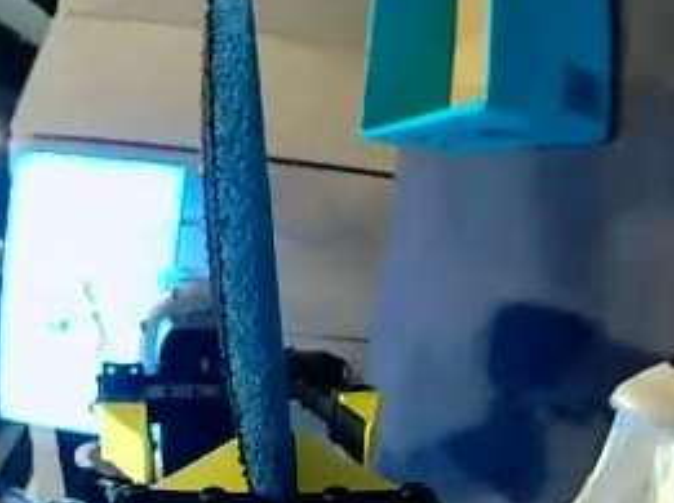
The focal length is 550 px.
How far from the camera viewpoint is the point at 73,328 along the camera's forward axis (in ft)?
5.858

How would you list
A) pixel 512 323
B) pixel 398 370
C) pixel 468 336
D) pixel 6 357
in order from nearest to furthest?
pixel 512 323
pixel 468 336
pixel 398 370
pixel 6 357

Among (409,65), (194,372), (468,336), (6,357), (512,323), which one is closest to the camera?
(194,372)

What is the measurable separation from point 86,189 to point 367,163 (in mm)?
1061

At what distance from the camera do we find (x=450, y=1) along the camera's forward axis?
77.3 cm

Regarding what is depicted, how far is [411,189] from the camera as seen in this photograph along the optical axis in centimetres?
93.5

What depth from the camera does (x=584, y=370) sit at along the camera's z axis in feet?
1.522

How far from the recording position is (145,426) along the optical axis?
0.255m

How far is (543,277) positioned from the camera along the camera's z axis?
1.799 feet

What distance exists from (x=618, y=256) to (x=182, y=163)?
5.521ft

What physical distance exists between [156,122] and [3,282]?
82.7 centimetres

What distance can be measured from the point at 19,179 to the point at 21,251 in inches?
10.32

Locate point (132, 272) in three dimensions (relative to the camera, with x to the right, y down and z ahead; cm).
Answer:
(-72.2, 7.7, 183.9)

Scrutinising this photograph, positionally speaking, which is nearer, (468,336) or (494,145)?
(494,145)

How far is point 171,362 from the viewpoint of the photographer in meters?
0.291

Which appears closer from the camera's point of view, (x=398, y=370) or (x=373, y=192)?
(x=398, y=370)

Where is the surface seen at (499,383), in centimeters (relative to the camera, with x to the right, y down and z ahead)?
(19.2, 15.4, 60.7)

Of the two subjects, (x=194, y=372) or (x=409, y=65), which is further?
(x=409, y=65)

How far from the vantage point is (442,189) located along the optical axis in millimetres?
817

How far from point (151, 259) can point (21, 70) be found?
4.317m

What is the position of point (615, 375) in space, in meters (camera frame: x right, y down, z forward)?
(0.245, 0.108, 0.422)

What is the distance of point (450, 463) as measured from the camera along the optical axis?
2.260 ft

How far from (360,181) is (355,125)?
24.9 cm
